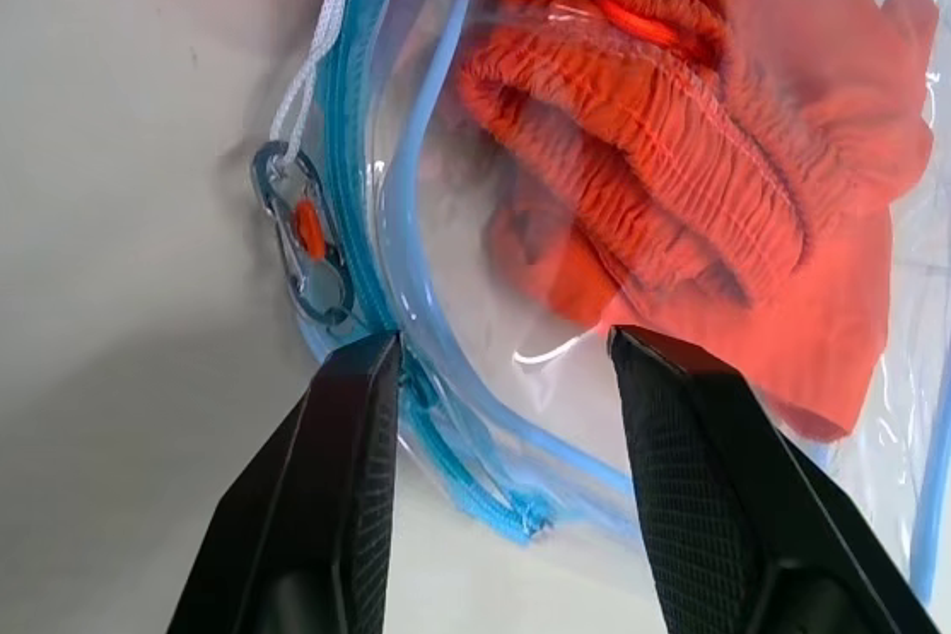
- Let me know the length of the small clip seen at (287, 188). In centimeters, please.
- about 3.4 cm
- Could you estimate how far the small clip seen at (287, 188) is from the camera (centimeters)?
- about 11.9 cm
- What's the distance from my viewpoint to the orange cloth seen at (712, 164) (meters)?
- about 0.127 m
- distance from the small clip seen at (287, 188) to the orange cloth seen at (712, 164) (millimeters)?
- about 79 mm
